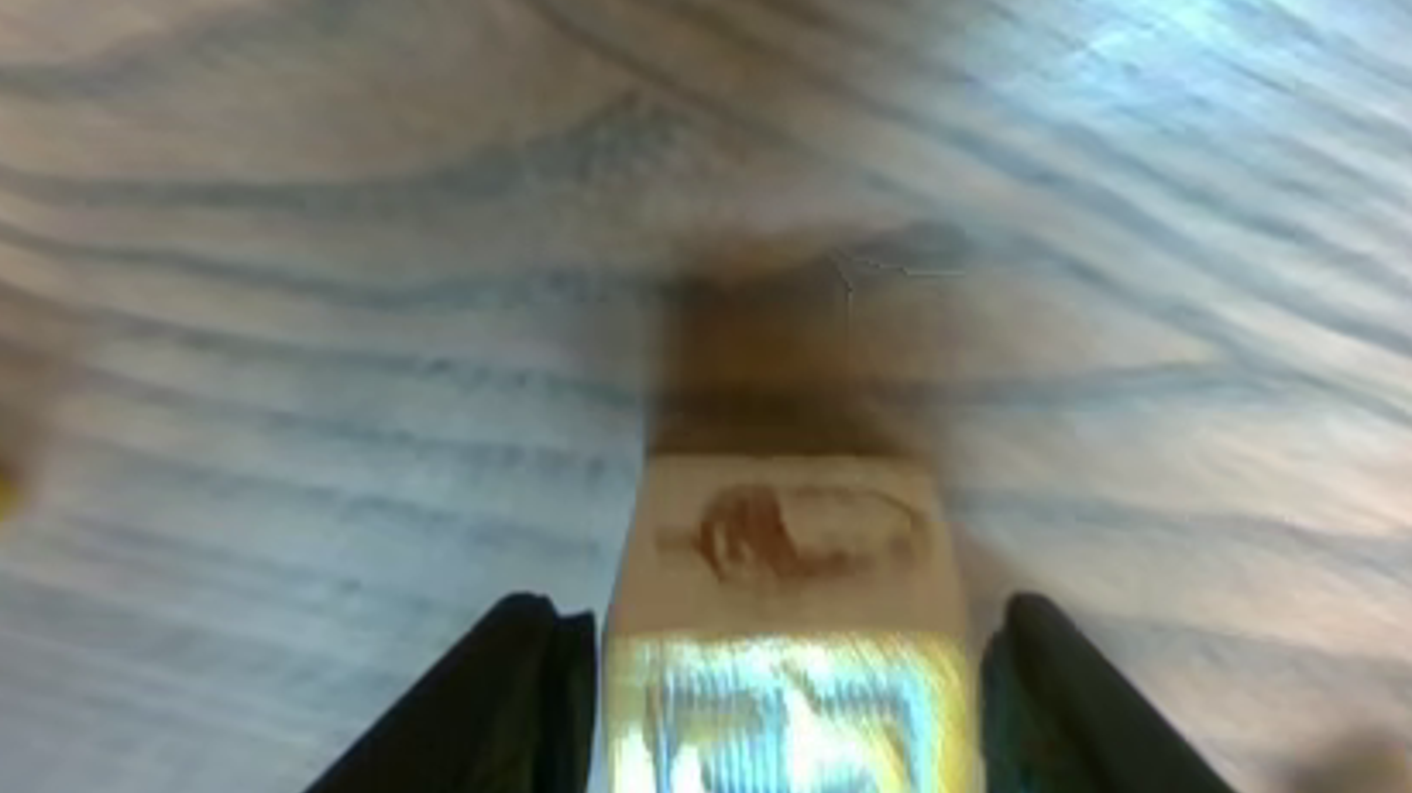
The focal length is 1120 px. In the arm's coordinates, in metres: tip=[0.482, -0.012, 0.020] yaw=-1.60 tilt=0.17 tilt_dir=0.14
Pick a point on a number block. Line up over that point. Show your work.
Number block: at (795, 770)
Going straight down, the gripper lands at: (737, 658)
Error right in the image ≈ 0.005 m
Error up in the image ≈ -0.004 m
Image right, in the arm's axes = (cos(yaw), sin(yaw)) = (cos(-1.60), sin(-1.60)) = (-0.029, -1.000)
Image up, in the arm's axes = (-sin(yaw), cos(yaw)) = (1.000, -0.029)
Move = error right · image right + error up · image up = 0.005 · (-0.029, -1.000) + (-0.004) · (1.000, -0.029) = (-0.004, -0.005) m
Target = tip + move = (0.482, -0.012) + (-0.004, -0.005) = (0.478, -0.017) m
Distance to move = √((-0.004)² + (-0.005)²) = 0.006 m
Lined up to begin with (within 0.02 m)? 0.006 < 0.02, so yes
